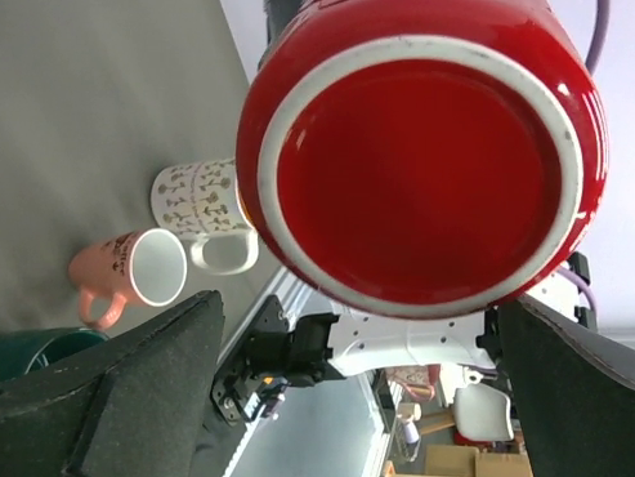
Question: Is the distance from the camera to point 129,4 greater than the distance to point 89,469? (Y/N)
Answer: Y

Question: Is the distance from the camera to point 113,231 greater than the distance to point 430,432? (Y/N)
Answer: N

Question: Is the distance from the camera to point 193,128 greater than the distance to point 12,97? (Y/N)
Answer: Y

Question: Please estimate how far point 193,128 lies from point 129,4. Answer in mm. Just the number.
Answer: 154

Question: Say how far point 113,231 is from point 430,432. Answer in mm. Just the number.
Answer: 3926

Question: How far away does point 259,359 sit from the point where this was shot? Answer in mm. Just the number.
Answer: 679

